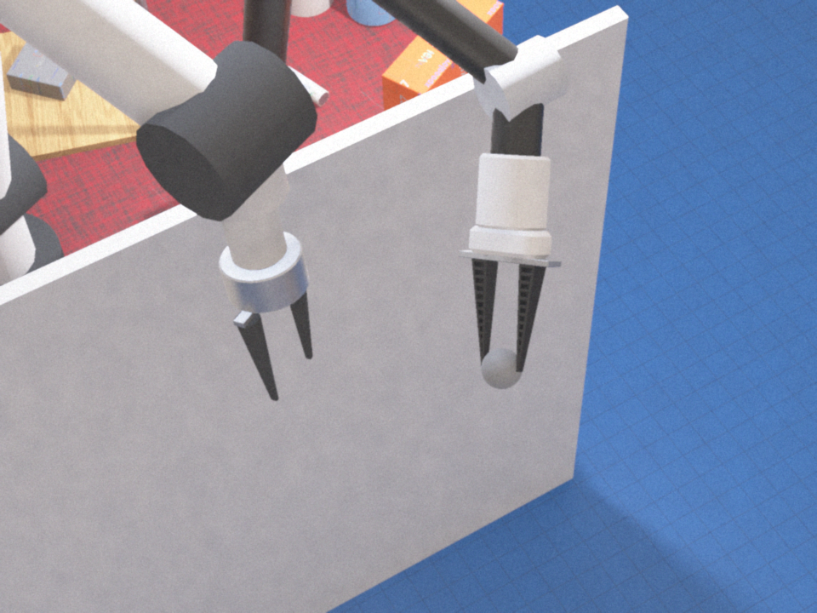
1. Estimate the camera's range to the ball at pixel (500, 369). Answer in a sentence.
It's 1.53 meters away.
2. What's the front-to-back distance from the point at (369, 14) to the point at (692, 572), relative to the camera? Tell me briefly.
Close to 0.36 meters.
3. The point at (726, 95) and the ball at pixel (500, 369): distance? Tell me briefly.
Looks like 1.65 meters.
4. What's the distance from my viewpoint to the point at (490, 530)? Answer in a sentence.
That's 2.53 meters.
5. How far apart are the point at (83, 335) and the point at (490, 530) in real space, point to point? Tell me briefly.
About 1.05 meters apart.
